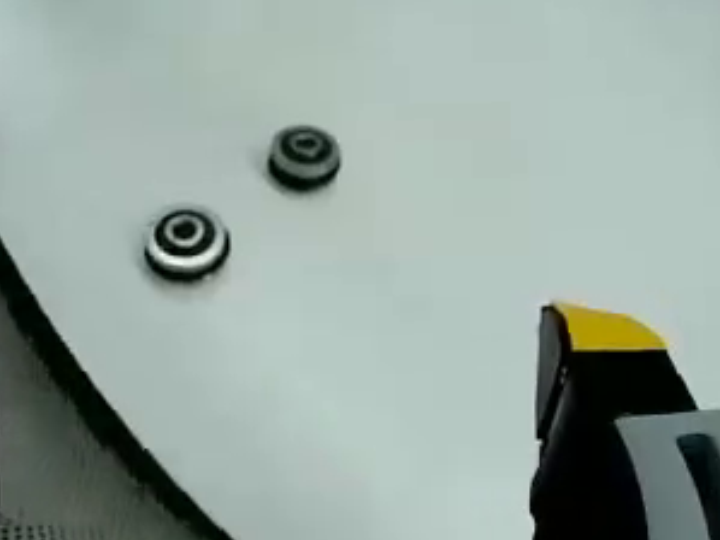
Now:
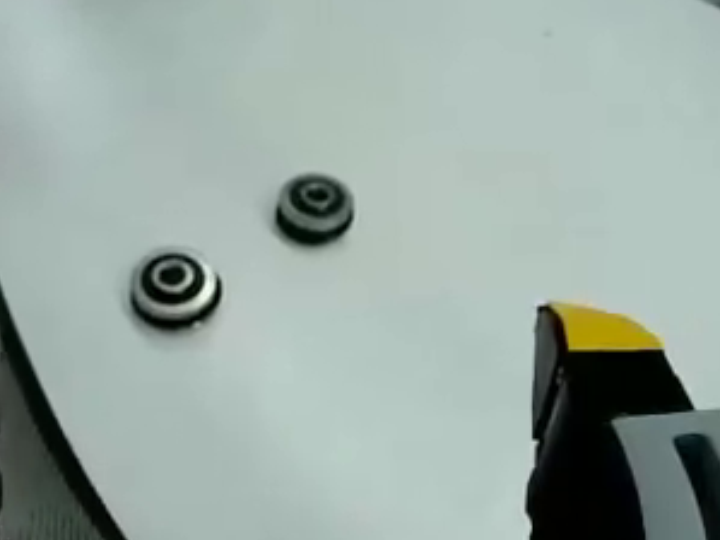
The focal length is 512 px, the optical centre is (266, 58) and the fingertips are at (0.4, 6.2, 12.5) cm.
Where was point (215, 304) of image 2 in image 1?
[225, 257]
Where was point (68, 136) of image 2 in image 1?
[55, 105]
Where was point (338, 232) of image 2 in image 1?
[327, 178]
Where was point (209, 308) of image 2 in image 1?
[220, 261]
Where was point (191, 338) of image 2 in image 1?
[205, 290]
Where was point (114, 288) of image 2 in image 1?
[128, 245]
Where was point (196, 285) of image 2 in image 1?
[207, 239]
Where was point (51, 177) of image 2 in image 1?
[46, 145]
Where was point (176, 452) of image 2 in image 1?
[203, 403]
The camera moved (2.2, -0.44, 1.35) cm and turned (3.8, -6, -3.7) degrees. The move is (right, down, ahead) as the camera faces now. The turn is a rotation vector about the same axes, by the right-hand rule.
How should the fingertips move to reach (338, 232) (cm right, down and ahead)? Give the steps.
Match in image 1: (327, 178)
Lens distortion: small
Corrected for the turn = (327, 178) rotated by (-3.8, 6, 3.7) degrees = (375, 223)
Disparity in x = 375 - 338 = 37 px
Pixels from centre = 375 - 266 = 109 px
Depth = (focal length * move right - pixels from centre * move ahead) / disparity = (512 * 2.2 - 109 * 1.35) / 37 = (1126.4 - 147.15) / 37 = 979.25 / 37 = 26.5 cm
Right of the camera: about 3.9 cm
Down from the camera: about 9.5 cm
From the fingertips = (right, down, depth) - fingertips = (3.9, 9.5, 26.5) - (0.4, 6.2, 12.5) = (3.5, 3.3, 14.0) cm
Between the fingers? no
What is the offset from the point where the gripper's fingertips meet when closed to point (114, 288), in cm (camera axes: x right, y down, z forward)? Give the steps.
Match in image 1: (128, 245)
Lens distortion: too large to triangulate
Estimated depth: about 23.3 cm
Right of the camera: about -7.7 cm
Down from the camera: about 11.6 cm
From the fingertips = (right, down, depth) - fingertips = (-7.7, 11.6, 23.3) - (0.4, 6.2, 12.5) = (-8.1, 5.4, 10.8) cm
Between the fingers? no
